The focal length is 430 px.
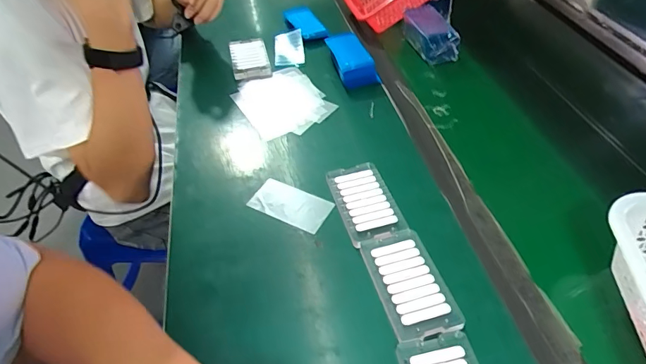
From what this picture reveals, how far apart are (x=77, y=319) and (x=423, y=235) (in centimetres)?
38.5

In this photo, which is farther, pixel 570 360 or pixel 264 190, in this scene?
pixel 264 190

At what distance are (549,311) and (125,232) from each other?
2.412 ft

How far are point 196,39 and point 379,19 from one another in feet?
1.214

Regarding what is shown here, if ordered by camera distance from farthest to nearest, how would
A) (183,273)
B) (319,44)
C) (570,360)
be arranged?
1. (319,44)
2. (183,273)
3. (570,360)

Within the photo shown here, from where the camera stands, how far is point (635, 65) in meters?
0.795

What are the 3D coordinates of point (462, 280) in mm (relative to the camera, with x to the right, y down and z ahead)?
(157, 111, 483)

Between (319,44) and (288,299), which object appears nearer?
(288,299)

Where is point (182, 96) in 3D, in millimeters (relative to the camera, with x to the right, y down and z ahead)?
(-239, -144, 724)

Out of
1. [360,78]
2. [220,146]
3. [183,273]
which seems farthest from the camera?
[360,78]

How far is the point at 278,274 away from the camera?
47.9 centimetres

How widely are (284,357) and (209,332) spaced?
8.4 cm

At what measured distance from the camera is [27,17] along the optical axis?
0.530 meters

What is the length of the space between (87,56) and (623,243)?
61.6cm

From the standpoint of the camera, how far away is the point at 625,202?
0.433 metres

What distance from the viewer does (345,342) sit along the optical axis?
0.417 meters

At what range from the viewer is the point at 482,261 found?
48.8cm

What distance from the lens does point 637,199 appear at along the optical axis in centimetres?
43.5

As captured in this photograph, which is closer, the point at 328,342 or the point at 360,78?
the point at 328,342

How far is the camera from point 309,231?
518 mm

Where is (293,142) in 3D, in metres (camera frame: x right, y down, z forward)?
(-0.043, -0.059, 0.634)

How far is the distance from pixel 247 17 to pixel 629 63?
81.2 centimetres

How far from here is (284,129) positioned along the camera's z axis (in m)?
0.649
